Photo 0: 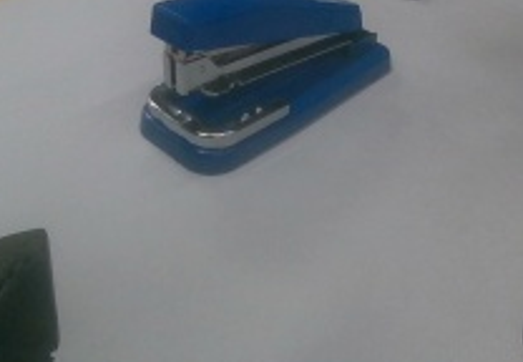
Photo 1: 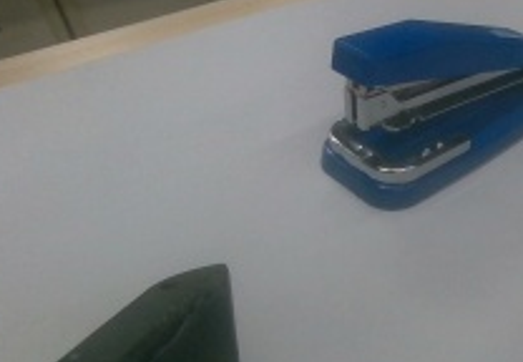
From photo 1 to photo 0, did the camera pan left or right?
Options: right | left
right
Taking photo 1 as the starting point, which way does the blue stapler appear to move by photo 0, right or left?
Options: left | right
left
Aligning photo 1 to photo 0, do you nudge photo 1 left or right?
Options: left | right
left
